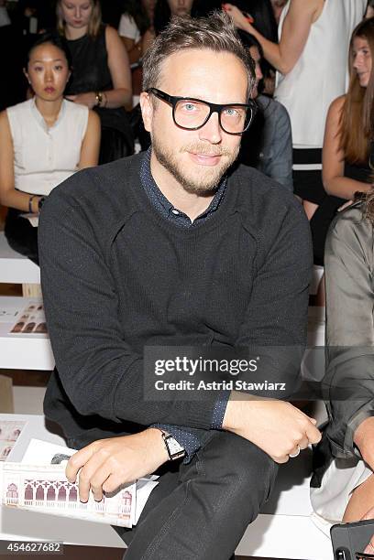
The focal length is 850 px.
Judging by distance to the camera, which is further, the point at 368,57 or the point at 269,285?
the point at 368,57

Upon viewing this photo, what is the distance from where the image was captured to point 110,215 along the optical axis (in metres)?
1.66

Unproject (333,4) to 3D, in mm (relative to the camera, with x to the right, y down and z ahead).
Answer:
(550, -1039, 3182)

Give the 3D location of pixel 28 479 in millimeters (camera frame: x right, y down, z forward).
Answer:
(-274, 347, 1467)

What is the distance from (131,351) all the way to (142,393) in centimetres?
12

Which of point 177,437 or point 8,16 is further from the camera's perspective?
point 8,16

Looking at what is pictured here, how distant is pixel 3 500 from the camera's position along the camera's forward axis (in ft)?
4.90

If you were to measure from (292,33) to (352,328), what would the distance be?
182 centimetres

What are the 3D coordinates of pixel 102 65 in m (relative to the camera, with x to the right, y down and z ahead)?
(-0.37, -0.95, 3.72)

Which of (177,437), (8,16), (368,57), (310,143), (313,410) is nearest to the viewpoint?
(177,437)

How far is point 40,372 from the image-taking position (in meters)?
3.09

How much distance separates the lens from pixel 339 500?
1640 mm

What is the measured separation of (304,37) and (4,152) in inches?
47.8

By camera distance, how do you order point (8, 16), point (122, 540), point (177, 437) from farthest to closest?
point (8, 16), point (122, 540), point (177, 437)

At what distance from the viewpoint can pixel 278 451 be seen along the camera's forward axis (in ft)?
4.87

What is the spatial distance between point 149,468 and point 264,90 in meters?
2.08

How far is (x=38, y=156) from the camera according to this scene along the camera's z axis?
310 cm

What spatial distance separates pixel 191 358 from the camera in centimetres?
170

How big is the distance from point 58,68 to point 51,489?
1.99 m

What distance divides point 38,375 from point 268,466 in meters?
1.72

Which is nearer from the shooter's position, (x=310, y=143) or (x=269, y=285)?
(x=269, y=285)

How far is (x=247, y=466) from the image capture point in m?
1.45

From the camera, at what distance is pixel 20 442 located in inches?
81.3
